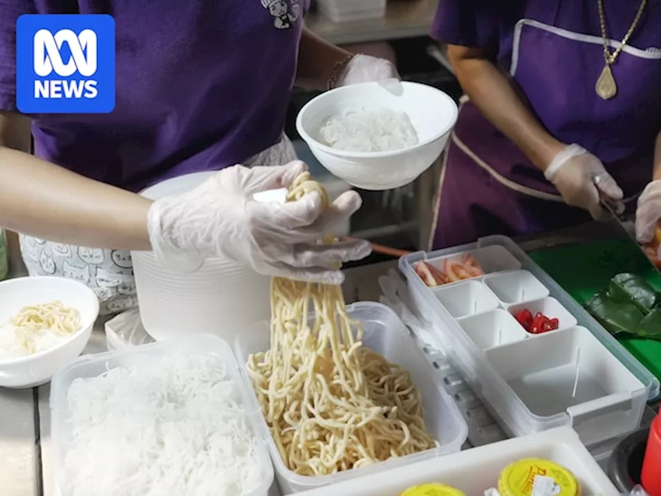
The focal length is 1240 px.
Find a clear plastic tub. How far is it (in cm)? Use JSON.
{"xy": [553, 350], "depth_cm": 128.0}
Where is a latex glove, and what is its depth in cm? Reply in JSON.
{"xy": [254, 227], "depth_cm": 107.0}
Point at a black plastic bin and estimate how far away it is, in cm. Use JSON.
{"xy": [637, 441], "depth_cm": 107.2}
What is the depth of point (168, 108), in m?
1.214
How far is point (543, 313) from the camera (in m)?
1.332
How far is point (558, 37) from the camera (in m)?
1.508
